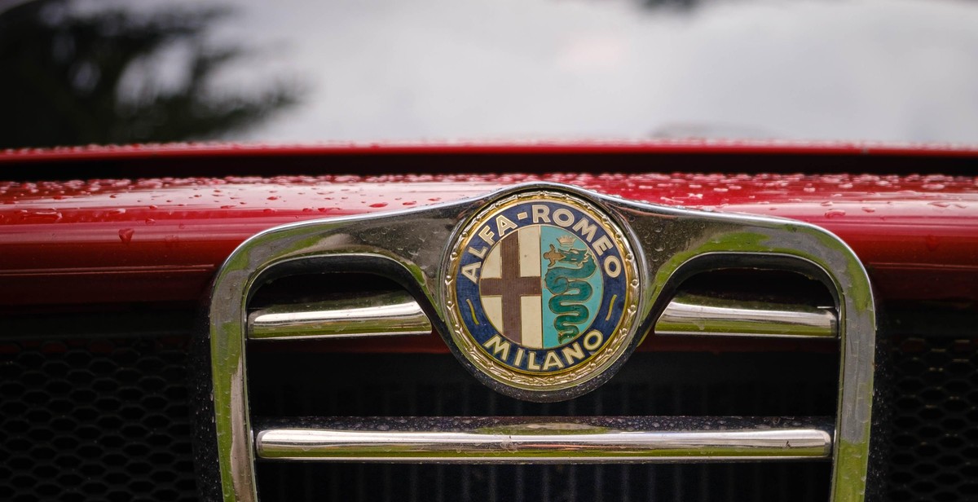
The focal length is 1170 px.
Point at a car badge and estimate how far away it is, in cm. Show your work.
Location: (542, 296)
Edges: (530, 191), (553, 399)
Apparent size = √((553 - 530)² + (399 - 191)²) = 209 px
Real size ≈ 6.2 cm
Distance from the camera = focal length · real size / apparent size = 1170 · 6.2 / 209 = 34.7 cm
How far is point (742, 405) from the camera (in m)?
0.398
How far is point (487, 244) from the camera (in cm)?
34.7
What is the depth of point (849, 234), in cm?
36.6
